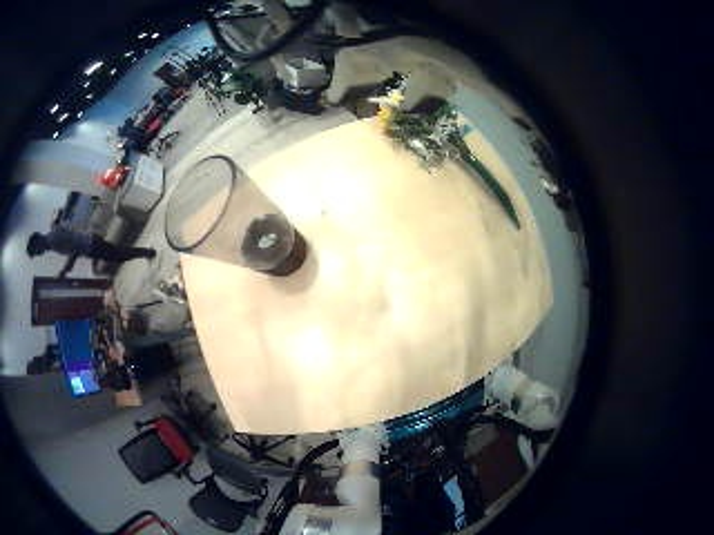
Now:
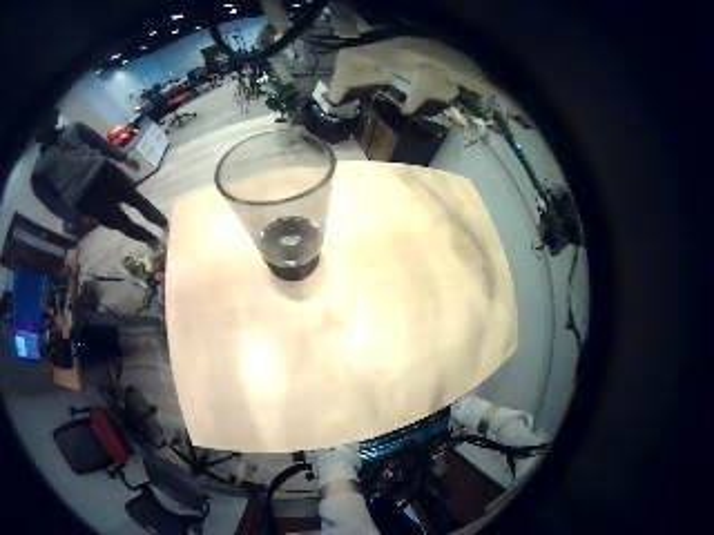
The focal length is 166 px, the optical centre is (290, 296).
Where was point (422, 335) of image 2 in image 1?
[441, 302]
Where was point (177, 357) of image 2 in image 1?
[211, 360]
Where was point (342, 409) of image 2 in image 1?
[360, 389]
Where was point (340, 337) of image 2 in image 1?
[345, 319]
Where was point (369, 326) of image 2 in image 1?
[375, 303]
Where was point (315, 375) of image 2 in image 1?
[328, 359]
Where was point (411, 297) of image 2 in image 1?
[420, 261]
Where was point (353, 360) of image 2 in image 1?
[363, 340]
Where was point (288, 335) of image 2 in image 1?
[295, 325]
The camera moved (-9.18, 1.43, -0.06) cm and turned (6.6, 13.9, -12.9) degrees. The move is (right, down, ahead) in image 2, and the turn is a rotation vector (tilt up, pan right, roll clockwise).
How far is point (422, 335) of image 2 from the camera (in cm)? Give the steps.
In image 1: (441, 302)
Lens distortion: too large to triangulate
Depth ≈ 32.5 cm
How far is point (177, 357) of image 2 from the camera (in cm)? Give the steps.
In image 1: (211, 360)
Lens distortion: too large to triangulate
Depth ≈ 36.0 cm
